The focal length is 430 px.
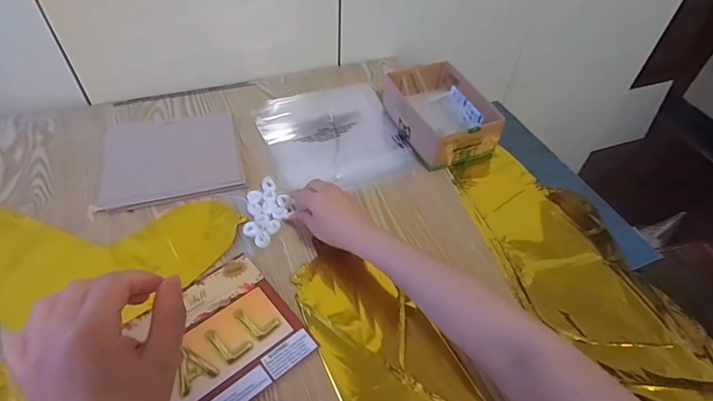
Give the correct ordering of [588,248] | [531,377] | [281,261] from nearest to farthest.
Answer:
[531,377]
[281,261]
[588,248]

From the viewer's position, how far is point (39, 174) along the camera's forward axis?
0.627 metres

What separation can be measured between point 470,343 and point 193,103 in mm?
628

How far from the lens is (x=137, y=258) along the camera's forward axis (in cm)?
57.6

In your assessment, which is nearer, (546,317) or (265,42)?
(546,317)

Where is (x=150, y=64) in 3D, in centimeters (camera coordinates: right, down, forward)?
(-36.0, -23.6, 74.7)

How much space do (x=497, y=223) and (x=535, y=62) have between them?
162.7 cm

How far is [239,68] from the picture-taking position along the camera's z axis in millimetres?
813

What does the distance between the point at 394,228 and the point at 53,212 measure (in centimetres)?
47.5

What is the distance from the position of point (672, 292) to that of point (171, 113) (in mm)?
1082

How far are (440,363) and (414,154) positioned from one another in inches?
13.78

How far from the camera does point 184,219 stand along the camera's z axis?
61.2cm

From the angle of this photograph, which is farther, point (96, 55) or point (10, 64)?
point (10, 64)

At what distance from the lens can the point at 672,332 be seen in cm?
53.0

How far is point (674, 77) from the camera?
7.104 feet

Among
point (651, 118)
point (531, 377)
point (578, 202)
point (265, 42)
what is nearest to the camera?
point (531, 377)

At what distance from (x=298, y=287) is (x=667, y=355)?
1.468 ft

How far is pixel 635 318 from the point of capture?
53.4 cm

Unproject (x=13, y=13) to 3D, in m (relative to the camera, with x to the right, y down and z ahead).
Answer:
(-0.631, -0.343, 0.787)

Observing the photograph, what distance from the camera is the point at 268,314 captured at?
49.5cm

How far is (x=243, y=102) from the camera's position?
0.778 metres

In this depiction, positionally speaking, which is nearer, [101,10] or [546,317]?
[546,317]

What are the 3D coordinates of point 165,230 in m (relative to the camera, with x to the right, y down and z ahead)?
(-0.270, 0.043, 0.599)
